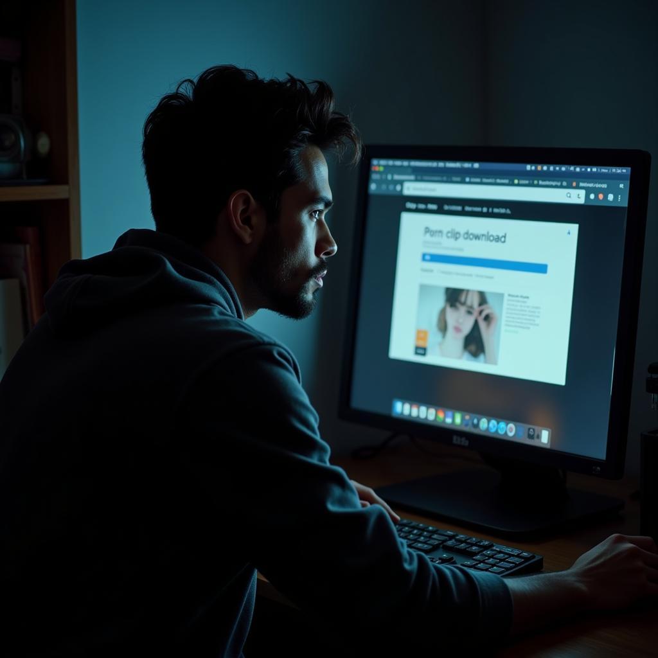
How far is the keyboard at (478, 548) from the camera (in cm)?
118.5
